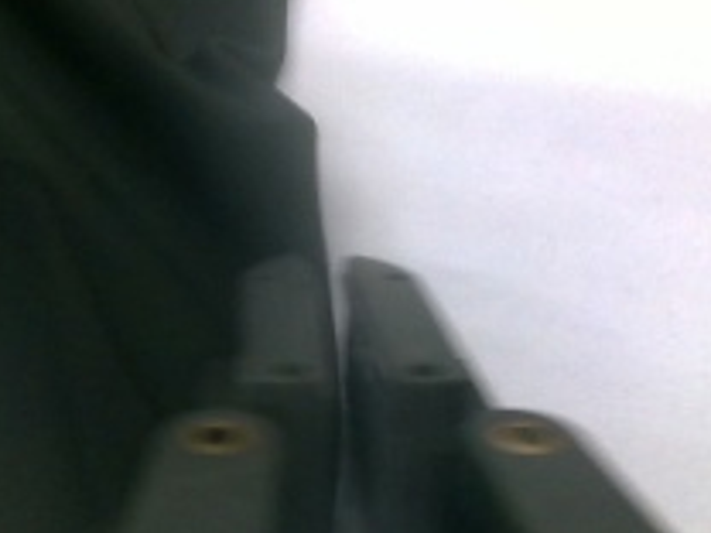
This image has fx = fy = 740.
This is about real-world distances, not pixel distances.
direct distance the point at <350, 131>–the point at <651, 312> - 5.9cm
the point at <651, 312> z distance from camera - 12.7cm
camera-to-point at <11, 476> distance - 9.8cm
the point at <11, 476> → the point at <473, 11> length - 12.3cm
the point at <473, 11>/the point at <500, 288> closer to camera - the point at <500, 288>
the point at <350, 131> depth - 13.6cm
range the point at <500, 288> to the point at <579, 199> - 2.4cm
